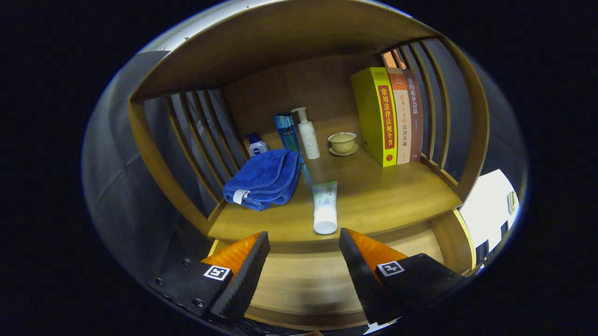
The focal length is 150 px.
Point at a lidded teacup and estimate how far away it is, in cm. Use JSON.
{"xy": [343, 142], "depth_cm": 39.5}
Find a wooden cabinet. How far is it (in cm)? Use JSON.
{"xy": [327, 107], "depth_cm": 41.4}
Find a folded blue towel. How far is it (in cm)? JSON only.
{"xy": [264, 180], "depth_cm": 31.3}
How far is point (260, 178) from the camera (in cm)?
32.1
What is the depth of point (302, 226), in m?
0.234
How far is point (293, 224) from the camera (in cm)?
24.5
